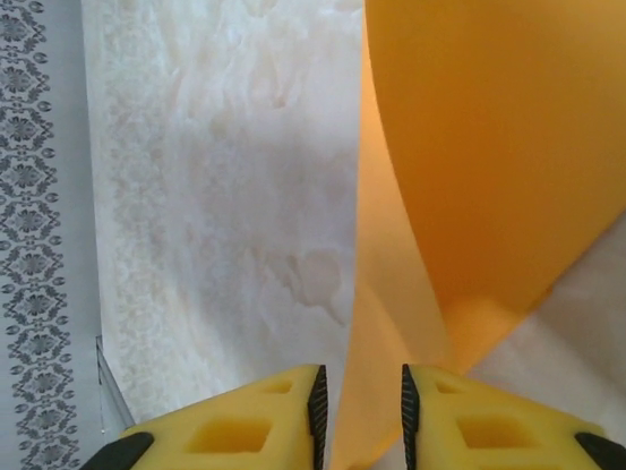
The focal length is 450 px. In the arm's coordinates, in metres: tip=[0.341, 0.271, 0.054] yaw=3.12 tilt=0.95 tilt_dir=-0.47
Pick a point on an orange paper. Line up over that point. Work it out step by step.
Orange paper: at (534, 88)
Going straight down, the gripper lands at: (483, 341)
Gap right in the image ≈ 0.015 m
Gap up in the image ≈ 0.063 m
Image right, in the arm's axes = (cos(yaw), sin(yaw)) = (cos(3.12), sin(3.12)) = (-1.000, 0.022)
Image up, in the arm's axes = (-sin(yaw), cos(yaw)) = (-0.022, -1.000)
Move = gap right × image right + gap up × image up = 0.015 × (-1.000, 0.022) + 0.063 × (-0.022, -1.000) = (-0.016, -0.063) m
Target = tip + move = (0.341, 0.271) + (-0.016, -0.063) = (0.325, 0.208) m
Length of the move = √((-0.016)² + (-0.063)²) = 0.065 m
Lined up before the move (within 0.02 m)? 0.065 ≥ 0.02, so no
